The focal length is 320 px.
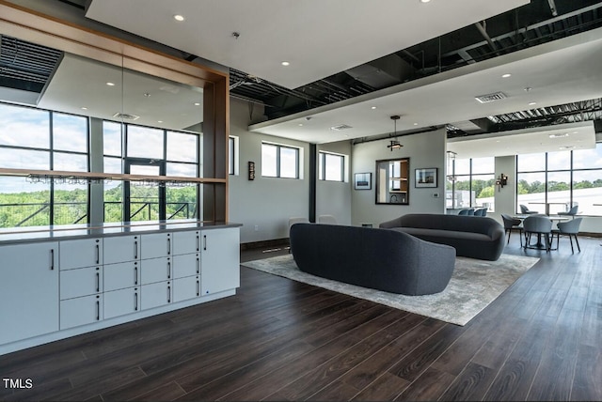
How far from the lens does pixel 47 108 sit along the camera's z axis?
3.44m

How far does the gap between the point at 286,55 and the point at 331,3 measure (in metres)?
1.19

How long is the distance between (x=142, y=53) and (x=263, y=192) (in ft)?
16.3

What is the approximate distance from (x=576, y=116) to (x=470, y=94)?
534 centimetres

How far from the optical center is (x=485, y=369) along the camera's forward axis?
7.64 ft

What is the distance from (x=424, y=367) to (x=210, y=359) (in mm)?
1635

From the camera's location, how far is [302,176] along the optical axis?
30.9 ft

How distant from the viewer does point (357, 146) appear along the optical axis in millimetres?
10961

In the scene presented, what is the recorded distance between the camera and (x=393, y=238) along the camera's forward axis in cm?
395

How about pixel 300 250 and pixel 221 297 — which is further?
pixel 300 250

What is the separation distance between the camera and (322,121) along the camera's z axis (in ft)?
23.0

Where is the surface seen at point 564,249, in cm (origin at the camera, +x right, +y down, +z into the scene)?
(656, 120, 786)

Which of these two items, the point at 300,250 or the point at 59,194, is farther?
the point at 300,250

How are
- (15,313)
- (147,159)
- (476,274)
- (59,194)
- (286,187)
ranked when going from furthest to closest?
(286,187)
(476,274)
(147,159)
(59,194)
(15,313)

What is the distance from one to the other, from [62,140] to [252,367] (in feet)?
10.3

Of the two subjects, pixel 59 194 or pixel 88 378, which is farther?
pixel 59 194

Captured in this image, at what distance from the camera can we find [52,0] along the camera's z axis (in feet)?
9.96

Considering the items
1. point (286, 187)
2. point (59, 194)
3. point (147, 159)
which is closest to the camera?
point (59, 194)

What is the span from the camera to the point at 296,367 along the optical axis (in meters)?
2.35

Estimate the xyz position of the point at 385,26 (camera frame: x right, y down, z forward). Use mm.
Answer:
(850, -1763, 3197)

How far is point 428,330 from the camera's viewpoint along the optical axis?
302cm

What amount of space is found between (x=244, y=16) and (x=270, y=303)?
3.09 metres

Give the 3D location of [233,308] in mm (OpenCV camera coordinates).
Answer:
(-770, 1233, 3623)
